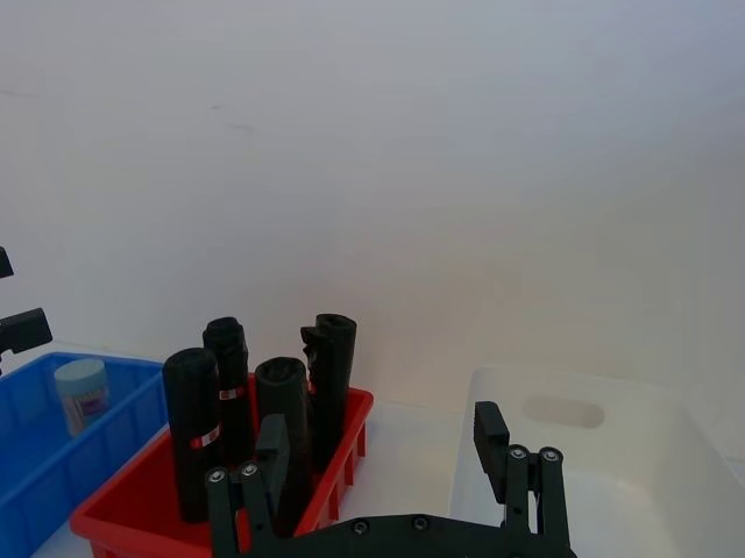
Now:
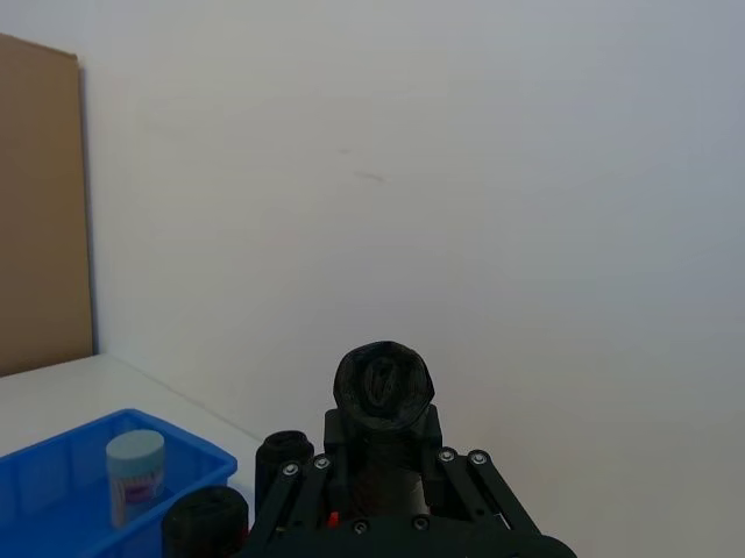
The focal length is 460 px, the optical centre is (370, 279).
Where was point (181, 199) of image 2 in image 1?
[47, 160]
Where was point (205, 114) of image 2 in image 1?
[62, 76]
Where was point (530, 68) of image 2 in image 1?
[349, 43]
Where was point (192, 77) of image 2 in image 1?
[38, 38]
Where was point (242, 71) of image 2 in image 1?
[98, 36]
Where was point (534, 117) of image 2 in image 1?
[357, 79]
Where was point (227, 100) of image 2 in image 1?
[86, 63]
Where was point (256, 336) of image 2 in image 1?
[155, 274]
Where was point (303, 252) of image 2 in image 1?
[189, 196]
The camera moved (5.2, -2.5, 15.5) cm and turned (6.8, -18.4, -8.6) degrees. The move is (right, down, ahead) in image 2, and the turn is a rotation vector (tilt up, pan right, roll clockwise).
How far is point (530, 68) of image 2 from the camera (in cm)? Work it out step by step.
Same point in image 1: (349, 43)
Lens distortion: small
Without the rotation = (349, 43) rotated by (-6.8, 18.4, 8.6) degrees = (529, 110)
Shift in y = 110 - 68 = 42 px
Pixels from centre = 110 - 279 = -169 px
Depth = (focal length * move down - pixels from centre * move ahead) / shift = (460 * (-2.5) - (-169) * 15.5) / 42 = (-1150 - (-2619.5)) / 42 = 1469.5 / 42 = 35.0 cm
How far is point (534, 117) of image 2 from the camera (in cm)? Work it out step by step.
Same point in image 1: (357, 79)
Lens distortion: small
Without the rotation = (357, 79) rotated by (-6.8, 18.4, 8.6) degrees = (533, 144)
Shift in y = 144 - 117 = 27 px
Pixels from centre = 144 - 279 = -135 px
Depth = (focal length * move down - pixels from centre * move ahead) / shift = (460 * (-2.5) - (-135) * 15.5) / 27 = (-1150 - (-2092.5)) / 27 = 942.5 / 27 = 34.9 cm
